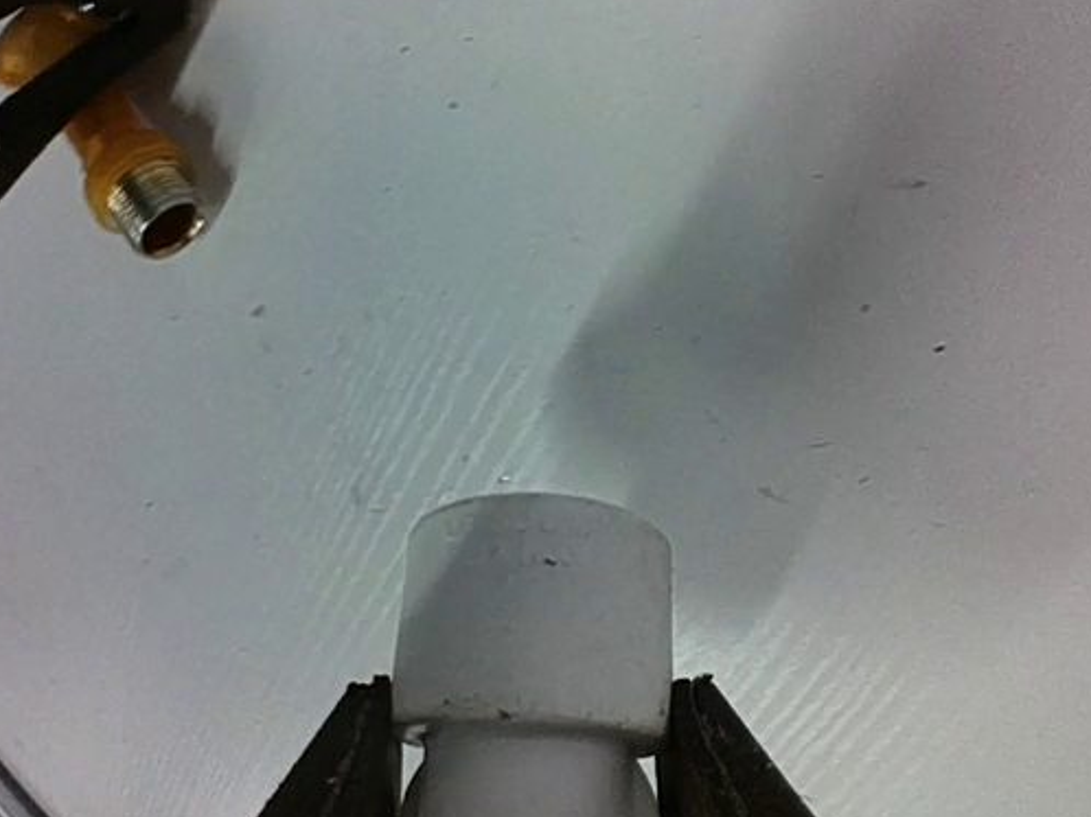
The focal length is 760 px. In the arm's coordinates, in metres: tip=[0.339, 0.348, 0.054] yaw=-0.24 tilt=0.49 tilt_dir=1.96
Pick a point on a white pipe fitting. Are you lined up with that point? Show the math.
White pipe fitting: at (531, 680)
Spot straight below the gripper: (544, 717)
Gap right in the picture ≈ 0.003 m
Gap up in the picture ≈ 0.014 m
Picture right, in the arm's axes = (cos(yaw), sin(yaw)) = (cos(-0.24), sin(-0.24)) = (0.971, -0.238)
Picture up, in the arm's axes = (-sin(yaw), cos(yaw)) = (0.238, 0.971)
Move = gap right × picture right + gap up × picture up = 0.003 × (0.971, -0.238) + 0.014 × (0.238, 0.971) = (0.006, 0.013) m
Goal = tip + move = (0.339, 0.348) + (0.006, 0.013) = (0.345, 0.361) m
Length of the move = √(0.006² + 0.013²) = 0.014 m
Lined up (within 0.02 m)? 0.014 < 0.02, so yes
